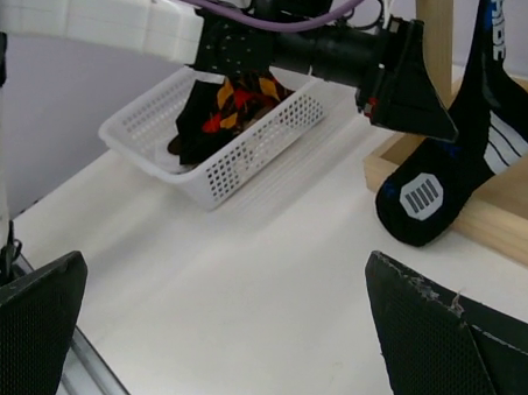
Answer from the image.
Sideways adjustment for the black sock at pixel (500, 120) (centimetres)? Right by 24.5 centimetres
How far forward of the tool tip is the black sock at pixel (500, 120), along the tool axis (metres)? 0.236 metres
